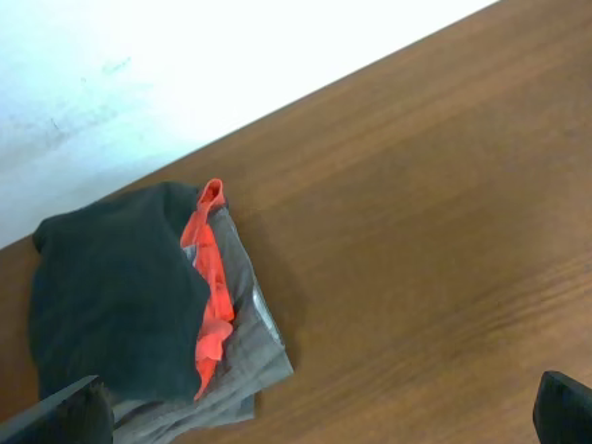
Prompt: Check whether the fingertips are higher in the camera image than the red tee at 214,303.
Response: no

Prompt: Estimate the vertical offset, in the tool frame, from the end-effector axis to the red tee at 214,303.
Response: down by 192 millimetres

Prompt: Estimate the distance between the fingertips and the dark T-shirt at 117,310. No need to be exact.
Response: 386 millimetres

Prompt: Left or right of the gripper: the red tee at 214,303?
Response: left

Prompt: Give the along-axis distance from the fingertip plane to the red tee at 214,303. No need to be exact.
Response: 322 millimetres

